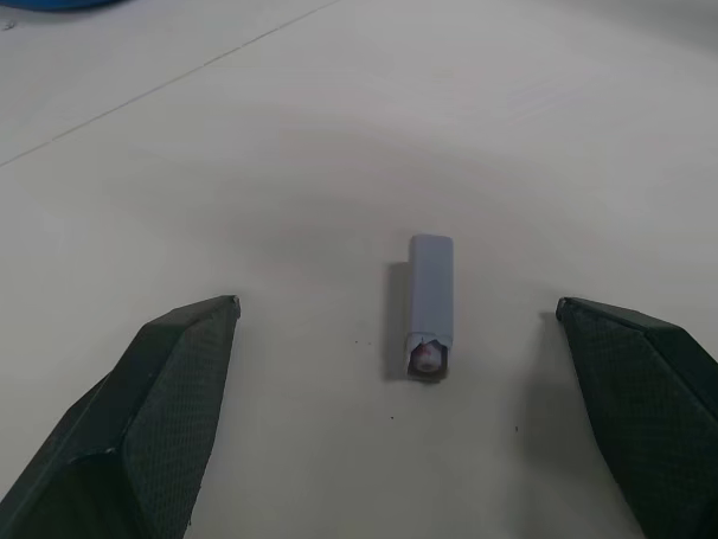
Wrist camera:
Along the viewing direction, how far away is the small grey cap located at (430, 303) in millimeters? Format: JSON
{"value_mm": 97}
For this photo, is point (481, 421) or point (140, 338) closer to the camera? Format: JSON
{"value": "point (140, 338)"}
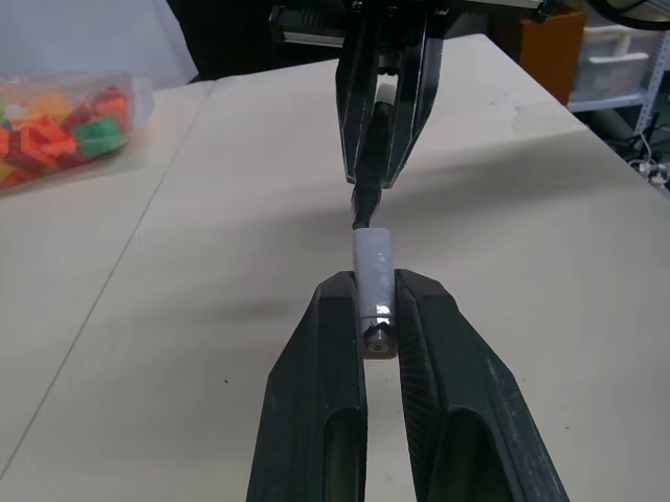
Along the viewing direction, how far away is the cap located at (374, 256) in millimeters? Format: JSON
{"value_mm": 97}
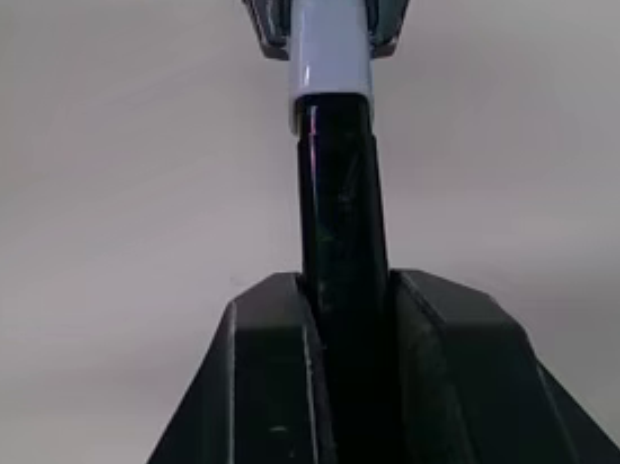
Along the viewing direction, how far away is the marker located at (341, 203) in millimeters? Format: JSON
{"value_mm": 95}
